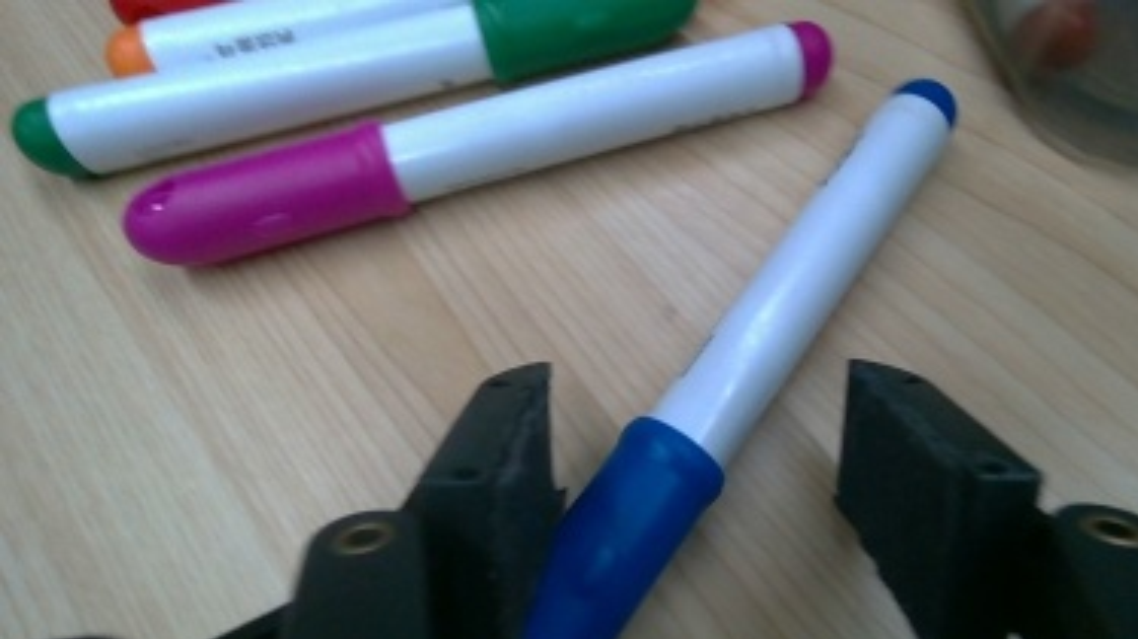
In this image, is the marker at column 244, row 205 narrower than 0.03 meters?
yep
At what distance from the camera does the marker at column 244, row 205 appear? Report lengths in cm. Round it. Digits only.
11
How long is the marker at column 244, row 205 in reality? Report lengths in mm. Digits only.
134
